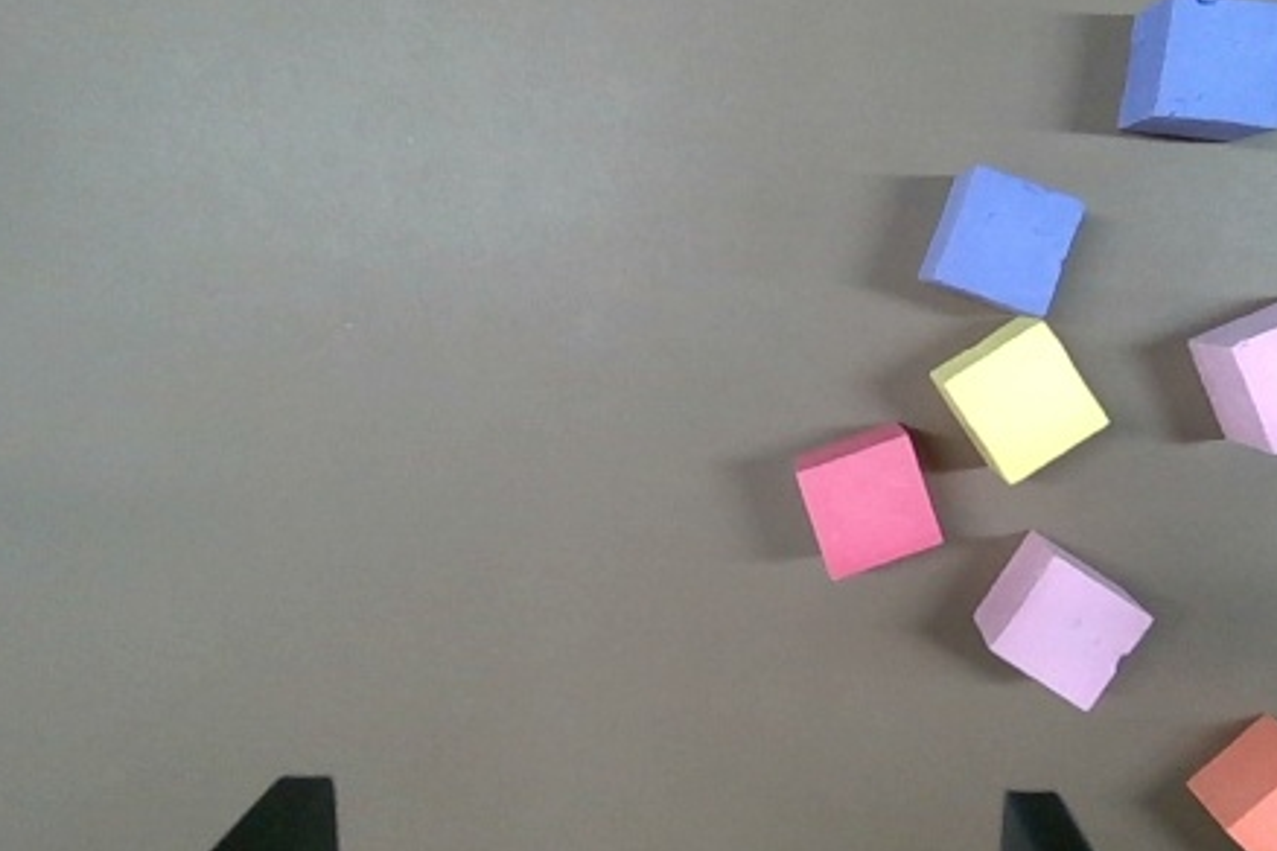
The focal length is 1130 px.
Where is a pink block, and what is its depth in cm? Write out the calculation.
Pixel: (1053, 613)
Edges: (999, 581), (1118, 660)
Span in pixels = √((1118 − 999)² + (660 − 581)²) = 143 px
Real span ≈ 7.2 cm
Depth = focal length × real span ÷ span in pixels = 1130 × 7.2 ÷ 143 = 56.9 cm
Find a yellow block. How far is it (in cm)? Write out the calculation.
Pixel: (1013, 391)
Edges: (983, 342), (1058, 456)
Span in pixels = √((1058 − 983)² + (456 − 342)²) = 136 px
Real span ≈ 6.9 cm
Depth = focal length × real span ÷ span in pixels = 1130 × 6.9 ÷ 136 = 57.3 cm
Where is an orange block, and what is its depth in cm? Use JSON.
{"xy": [1272, 794], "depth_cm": 58.4}
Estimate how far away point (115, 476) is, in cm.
64.8
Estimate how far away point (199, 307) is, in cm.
63.3
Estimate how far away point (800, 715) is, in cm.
65.1
